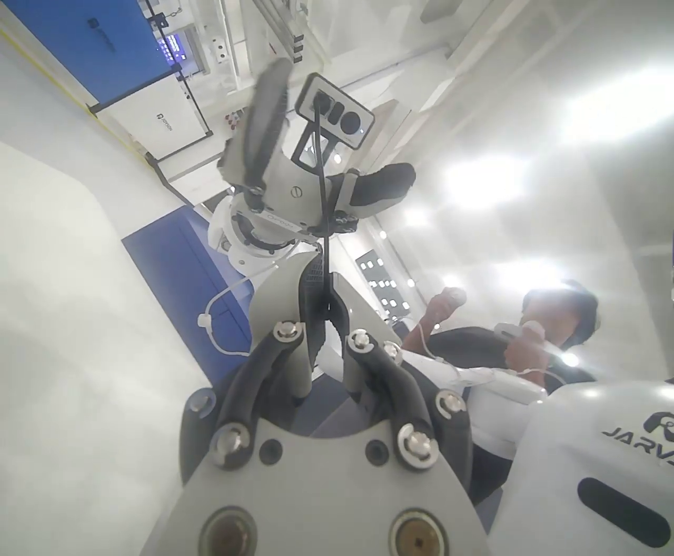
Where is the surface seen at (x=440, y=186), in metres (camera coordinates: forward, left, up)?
(5.340, -2.439, 1.966)

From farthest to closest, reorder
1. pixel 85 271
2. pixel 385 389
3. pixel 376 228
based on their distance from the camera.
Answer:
pixel 376 228, pixel 85 271, pixel 385 389

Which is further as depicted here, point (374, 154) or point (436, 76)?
point (374, 154)

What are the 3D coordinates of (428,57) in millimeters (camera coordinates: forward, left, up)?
(4170, -1772, 3849)

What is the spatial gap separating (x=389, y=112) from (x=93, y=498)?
6.76 meters

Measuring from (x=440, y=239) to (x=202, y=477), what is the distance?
6551mm

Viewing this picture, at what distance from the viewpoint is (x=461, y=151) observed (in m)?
4.63

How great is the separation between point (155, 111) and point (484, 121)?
197.88 inches

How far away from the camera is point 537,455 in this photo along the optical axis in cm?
23.6

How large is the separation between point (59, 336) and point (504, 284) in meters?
6.01

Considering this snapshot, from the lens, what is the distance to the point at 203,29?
4.08 m

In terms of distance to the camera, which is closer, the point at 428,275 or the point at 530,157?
the point at 530,157

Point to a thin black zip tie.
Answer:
[322, 209]

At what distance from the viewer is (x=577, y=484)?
0.622 feet

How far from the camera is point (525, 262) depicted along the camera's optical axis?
14.327 ft

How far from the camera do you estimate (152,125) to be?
3.35 m

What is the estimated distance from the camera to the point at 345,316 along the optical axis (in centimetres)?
10.6

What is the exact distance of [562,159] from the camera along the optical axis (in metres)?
3.33
